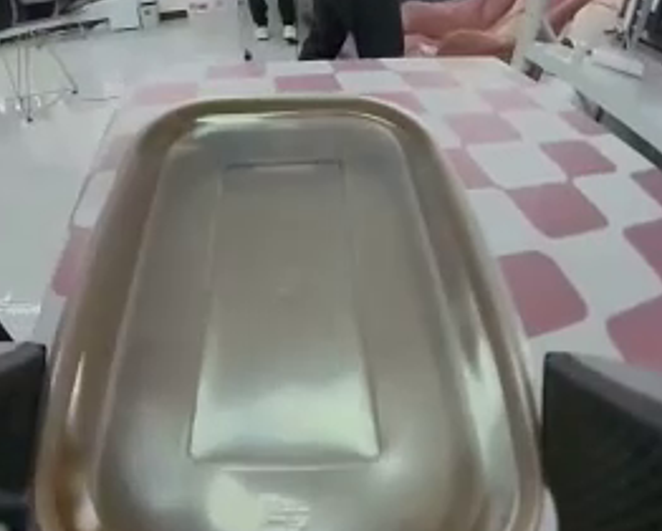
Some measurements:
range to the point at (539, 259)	28.6 cm.
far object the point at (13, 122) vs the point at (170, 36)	The point at (170, 36).
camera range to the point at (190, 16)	303.8 cm.
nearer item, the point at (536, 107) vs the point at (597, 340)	The point at (597, 340).
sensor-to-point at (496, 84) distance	51.0 cm.
